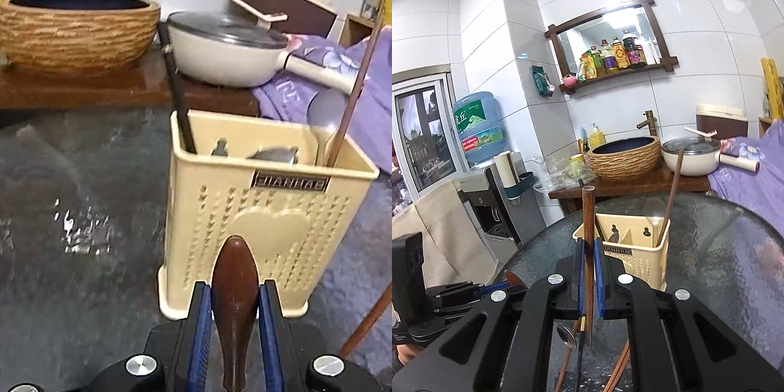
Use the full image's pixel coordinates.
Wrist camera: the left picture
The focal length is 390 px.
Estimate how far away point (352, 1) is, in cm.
123.9
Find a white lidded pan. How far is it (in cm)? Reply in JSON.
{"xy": [232, 48], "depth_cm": 74.8}
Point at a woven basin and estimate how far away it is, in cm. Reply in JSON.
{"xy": [77, 32], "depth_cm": 64.0}
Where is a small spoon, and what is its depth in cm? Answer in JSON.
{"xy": [235, 304], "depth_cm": 11.6}
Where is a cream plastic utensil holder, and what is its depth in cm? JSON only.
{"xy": [264, 235], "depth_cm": 27.2}
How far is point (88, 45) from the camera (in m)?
0.668
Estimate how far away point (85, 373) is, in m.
0.249
